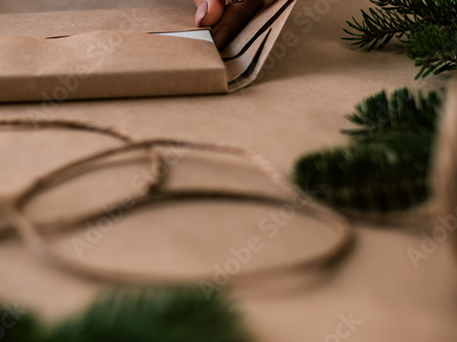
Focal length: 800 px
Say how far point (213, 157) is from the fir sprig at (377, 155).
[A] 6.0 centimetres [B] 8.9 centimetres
[B] 8.9 centimetres

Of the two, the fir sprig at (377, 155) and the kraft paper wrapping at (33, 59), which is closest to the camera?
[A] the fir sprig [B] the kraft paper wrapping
[A] the fir sprig

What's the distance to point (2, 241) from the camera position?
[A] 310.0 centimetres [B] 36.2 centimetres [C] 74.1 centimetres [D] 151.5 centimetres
[B] 36.2 centimetres

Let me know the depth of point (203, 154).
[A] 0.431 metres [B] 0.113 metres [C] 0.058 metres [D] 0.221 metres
[A] 0.431 metres

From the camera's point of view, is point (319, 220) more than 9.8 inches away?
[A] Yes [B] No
[A] Yes

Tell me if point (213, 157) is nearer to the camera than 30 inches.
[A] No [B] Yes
[B] Yes

